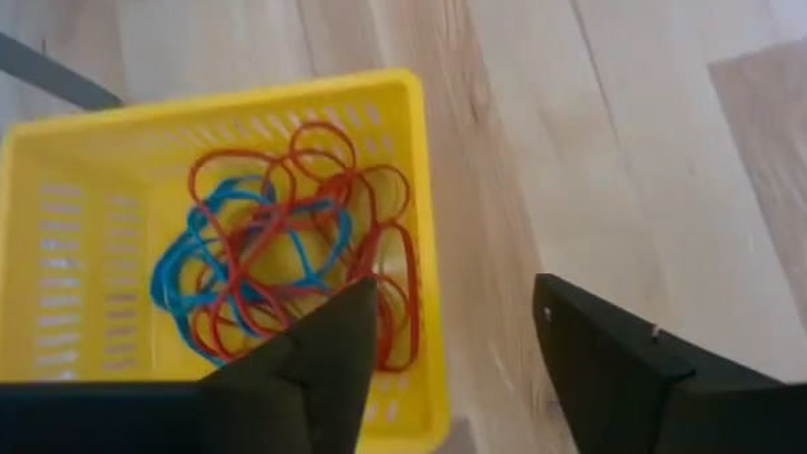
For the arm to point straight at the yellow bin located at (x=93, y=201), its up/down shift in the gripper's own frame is 0.2 cm up.
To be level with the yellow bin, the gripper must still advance 7.1 cm.
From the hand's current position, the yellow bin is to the left.
